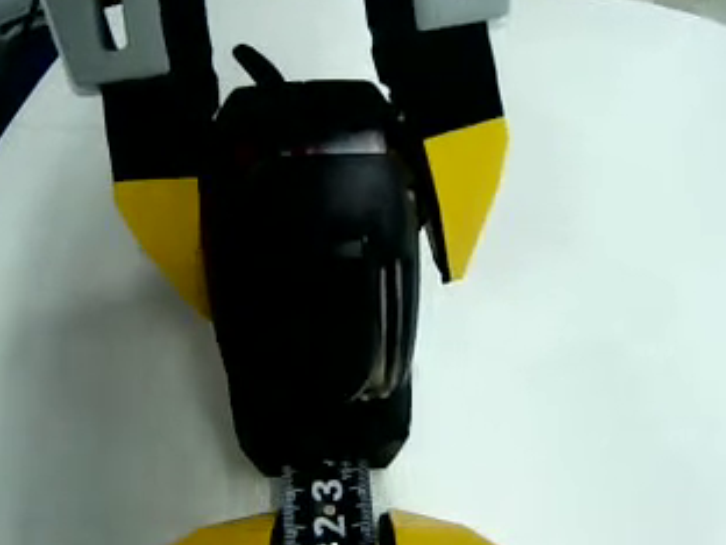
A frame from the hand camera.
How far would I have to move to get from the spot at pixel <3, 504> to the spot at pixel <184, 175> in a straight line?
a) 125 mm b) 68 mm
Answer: a
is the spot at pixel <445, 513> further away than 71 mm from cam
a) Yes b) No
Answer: a
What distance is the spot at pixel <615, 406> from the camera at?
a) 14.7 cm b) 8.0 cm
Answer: a
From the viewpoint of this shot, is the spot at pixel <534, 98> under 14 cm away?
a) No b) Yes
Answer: a
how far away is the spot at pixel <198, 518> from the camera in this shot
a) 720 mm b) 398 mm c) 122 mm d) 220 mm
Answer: c
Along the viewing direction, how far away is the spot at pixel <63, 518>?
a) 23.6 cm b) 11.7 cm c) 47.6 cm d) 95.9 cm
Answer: b
